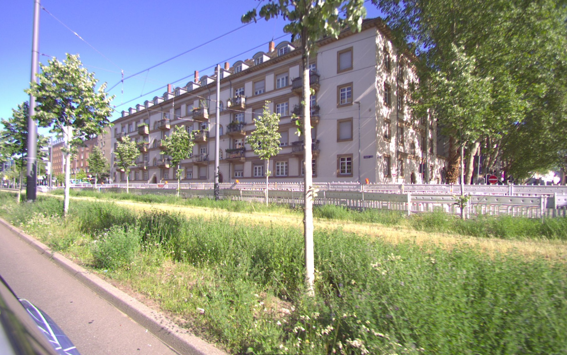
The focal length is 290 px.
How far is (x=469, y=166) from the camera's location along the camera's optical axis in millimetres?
25793

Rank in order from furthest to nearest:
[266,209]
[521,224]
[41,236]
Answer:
[266,209] → [521,224] → [41,236]

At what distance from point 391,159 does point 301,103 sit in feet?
85.6

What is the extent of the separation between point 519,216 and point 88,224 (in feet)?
48.4

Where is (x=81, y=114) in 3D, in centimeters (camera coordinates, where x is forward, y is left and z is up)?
(1007, 674, 205)

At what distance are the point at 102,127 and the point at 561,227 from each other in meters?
14.5

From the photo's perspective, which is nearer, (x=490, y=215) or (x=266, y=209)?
(x=490, y=215)

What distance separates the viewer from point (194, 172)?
43.4 metres

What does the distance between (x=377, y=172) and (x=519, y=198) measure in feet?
48.3

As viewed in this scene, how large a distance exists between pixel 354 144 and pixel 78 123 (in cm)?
2099

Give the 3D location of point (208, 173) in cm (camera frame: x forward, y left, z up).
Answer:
(4090, 984, 43)

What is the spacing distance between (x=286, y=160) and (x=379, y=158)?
1002cm

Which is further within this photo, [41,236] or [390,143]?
[390,143]

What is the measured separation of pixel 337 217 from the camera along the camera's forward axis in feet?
40.8

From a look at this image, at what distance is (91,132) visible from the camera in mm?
10551

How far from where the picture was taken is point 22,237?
7554 mm

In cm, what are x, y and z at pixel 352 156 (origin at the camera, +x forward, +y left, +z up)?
(2639, -654, 173)

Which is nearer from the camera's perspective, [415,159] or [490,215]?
[490,215]

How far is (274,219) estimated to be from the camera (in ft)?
41.5

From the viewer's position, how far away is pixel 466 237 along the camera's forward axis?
8158 mm

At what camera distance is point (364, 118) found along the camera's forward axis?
25.5 meters

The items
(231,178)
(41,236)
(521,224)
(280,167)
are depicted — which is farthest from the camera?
(231,178)

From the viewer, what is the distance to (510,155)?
53274 mm
